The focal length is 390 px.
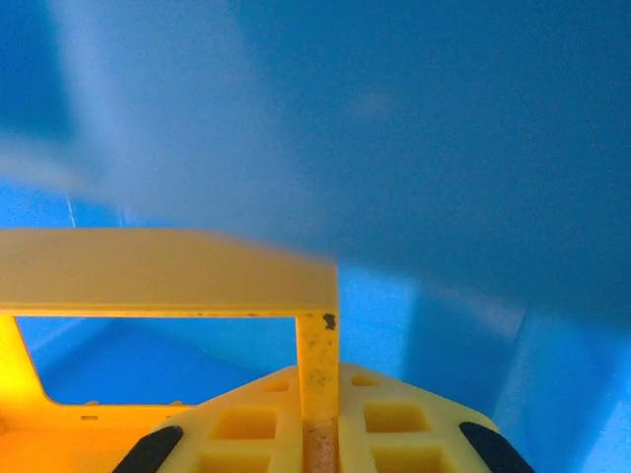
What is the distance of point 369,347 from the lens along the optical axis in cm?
15.2

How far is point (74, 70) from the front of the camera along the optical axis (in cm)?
15.3

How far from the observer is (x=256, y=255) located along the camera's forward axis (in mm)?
76

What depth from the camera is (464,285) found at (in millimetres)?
127

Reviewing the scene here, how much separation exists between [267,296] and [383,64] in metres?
0.08

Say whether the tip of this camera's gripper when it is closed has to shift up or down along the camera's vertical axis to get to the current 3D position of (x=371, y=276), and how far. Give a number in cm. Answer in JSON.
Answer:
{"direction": "up", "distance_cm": 2.1}

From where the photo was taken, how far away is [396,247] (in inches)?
5.17

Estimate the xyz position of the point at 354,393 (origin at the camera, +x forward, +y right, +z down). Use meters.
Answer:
(0.074, 0.007, 0.030)

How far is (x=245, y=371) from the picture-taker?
187mm

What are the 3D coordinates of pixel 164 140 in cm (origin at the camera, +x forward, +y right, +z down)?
(15.4, -6.1, -3.9)

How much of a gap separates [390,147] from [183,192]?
0.09 m

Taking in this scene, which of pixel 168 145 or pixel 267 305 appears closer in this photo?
pixel 267 305

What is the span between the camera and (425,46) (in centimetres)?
10.3

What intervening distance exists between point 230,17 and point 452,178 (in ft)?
0.28

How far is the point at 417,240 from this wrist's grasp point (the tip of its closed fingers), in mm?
58

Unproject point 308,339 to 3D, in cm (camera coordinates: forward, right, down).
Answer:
(6.2, -0.1, 1.6)

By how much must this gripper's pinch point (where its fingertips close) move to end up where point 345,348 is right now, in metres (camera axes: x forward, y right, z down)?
(0.063, 0.011, 0.010)

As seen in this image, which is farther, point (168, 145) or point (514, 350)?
point (168, 145)

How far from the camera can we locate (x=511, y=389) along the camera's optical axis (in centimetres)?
13.4

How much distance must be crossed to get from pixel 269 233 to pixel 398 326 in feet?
0.20

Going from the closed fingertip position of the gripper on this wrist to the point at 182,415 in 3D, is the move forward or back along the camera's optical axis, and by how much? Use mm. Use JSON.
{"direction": "back", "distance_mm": 26}

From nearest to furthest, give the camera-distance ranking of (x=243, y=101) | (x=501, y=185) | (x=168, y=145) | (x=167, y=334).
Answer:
(x=501, y=185) → (x=243, y=101) → (x=168, y=145) → (x=167, y=334)

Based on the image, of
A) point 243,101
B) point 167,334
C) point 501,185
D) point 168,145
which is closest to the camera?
point 501,185

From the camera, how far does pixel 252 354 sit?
7.12 inches

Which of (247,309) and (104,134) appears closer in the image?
(247,309)

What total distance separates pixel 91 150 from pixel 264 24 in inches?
4.00

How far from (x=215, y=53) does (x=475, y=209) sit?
9.9 cm
